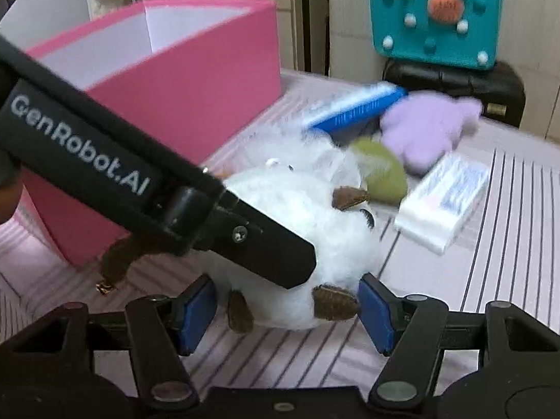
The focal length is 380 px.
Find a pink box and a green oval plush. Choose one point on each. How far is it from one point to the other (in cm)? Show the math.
Pink box: at (190, 71), depth ~ 26.5 cm
Green oval plush: at (386, 181), depth ~ 24.9 cm
Offset across the image ~ 16.0 cm
Depth offset = 26.5 - 24.9 = 1.6 cm
Total distance = sqrt(offset across the image**2 + depth offset**2) = sqrt(16.0**2 + 1.6**2) = 16.1 cm
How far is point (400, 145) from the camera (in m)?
0.280
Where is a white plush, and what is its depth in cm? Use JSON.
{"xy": [295, 200], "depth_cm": 13.6}
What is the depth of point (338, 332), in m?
0.191
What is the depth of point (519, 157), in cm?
30.4
